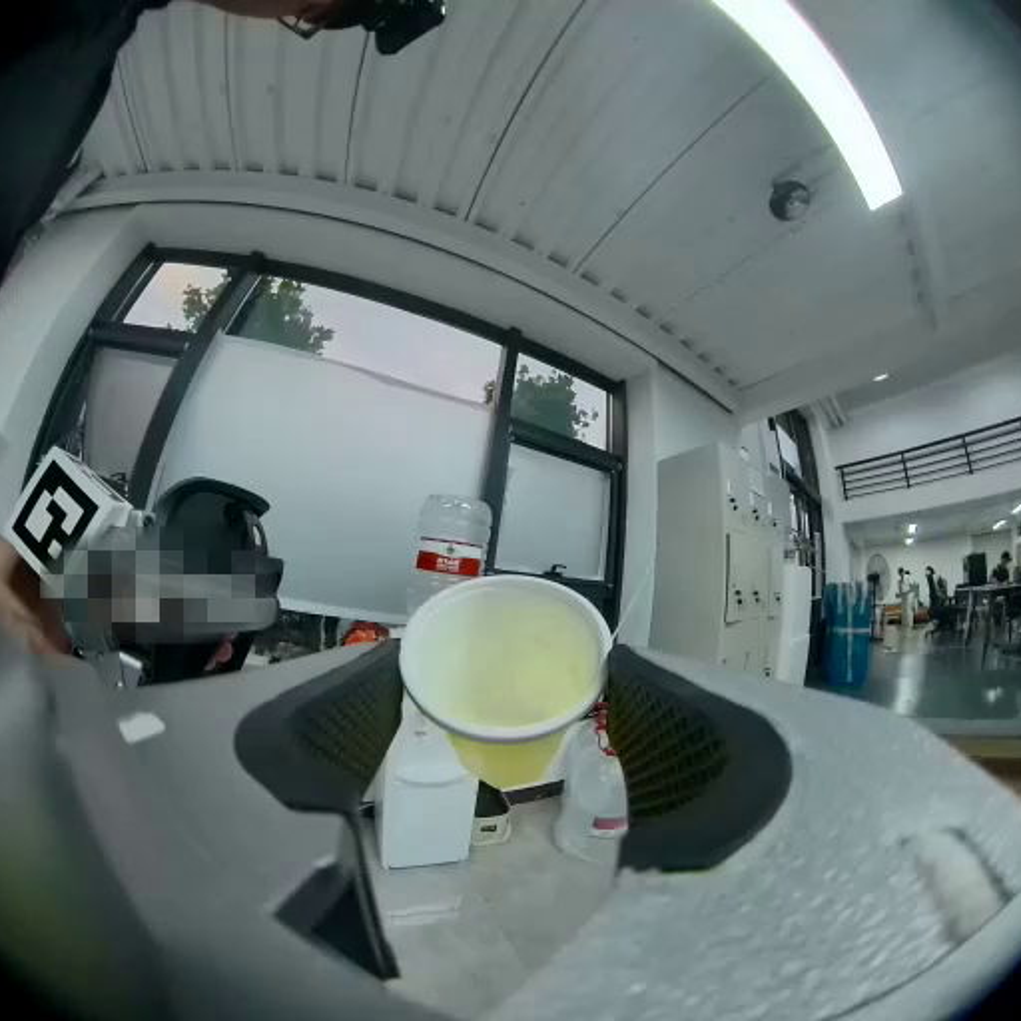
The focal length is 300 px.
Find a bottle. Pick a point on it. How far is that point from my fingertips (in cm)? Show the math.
Where the fingertips would meet: pixel (484, 646), depth: about 10.7 cm
Bottle: pixel (455, 527), depth: about 89.3 cm
Forward = object depth - fingertip depth = 89.3 - 10.7 = 78.6 cm
Right of the fingertips: about -13.5 cm
Down from the fingertips: about 1.4 cm
Total distance = sqrt(forward^2 + right^2 + down^2) = sqrt(78.6^2 + (-13.5)^2 + 1.4^2) = 79.8 cm
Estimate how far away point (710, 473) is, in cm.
132.6
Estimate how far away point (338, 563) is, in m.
1.25
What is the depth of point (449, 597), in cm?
10.7
